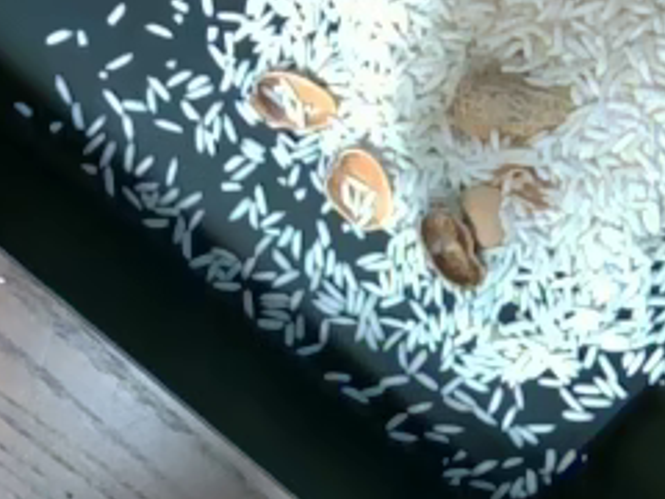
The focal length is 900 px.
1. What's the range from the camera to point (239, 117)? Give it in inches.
8.1 in
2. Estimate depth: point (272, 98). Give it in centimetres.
20.3 cm
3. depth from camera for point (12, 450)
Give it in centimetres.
23.2 cm
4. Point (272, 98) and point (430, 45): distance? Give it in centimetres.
3.7 cm
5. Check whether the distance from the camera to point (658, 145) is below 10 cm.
no
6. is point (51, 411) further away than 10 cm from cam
yes
